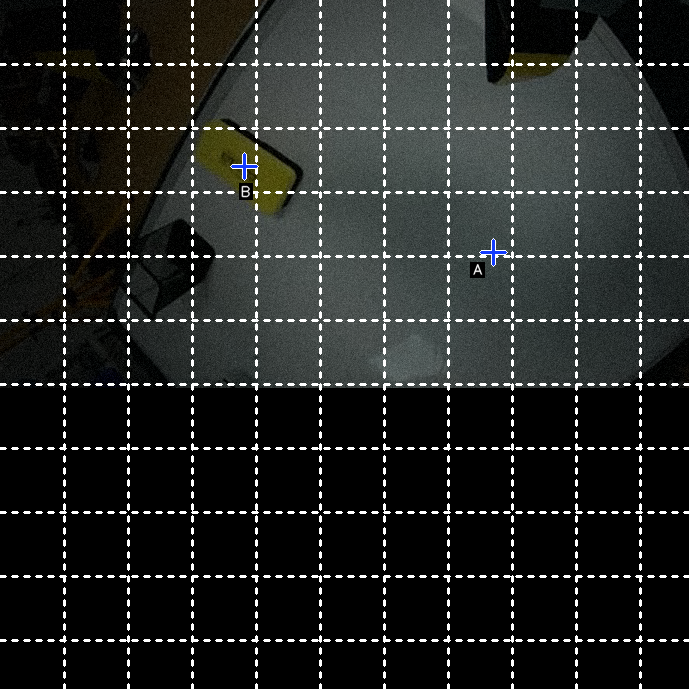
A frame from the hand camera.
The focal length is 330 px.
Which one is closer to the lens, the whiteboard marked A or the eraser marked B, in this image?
the whiteboard

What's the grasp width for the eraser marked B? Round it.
2 inches

